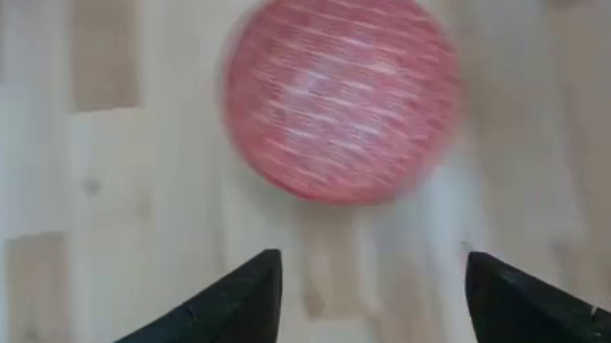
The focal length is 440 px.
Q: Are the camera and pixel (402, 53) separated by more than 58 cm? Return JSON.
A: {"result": false}
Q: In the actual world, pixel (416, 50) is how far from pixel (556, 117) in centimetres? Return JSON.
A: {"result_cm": 11.0}
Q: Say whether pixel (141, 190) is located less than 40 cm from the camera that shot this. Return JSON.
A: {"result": true}
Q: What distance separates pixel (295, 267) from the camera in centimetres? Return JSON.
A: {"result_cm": 26.3}
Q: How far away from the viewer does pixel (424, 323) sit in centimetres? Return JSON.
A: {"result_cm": 25.0}
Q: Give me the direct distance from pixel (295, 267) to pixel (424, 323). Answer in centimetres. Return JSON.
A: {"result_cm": 8.3}
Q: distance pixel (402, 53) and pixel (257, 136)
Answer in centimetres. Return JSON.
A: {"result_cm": 9.0}
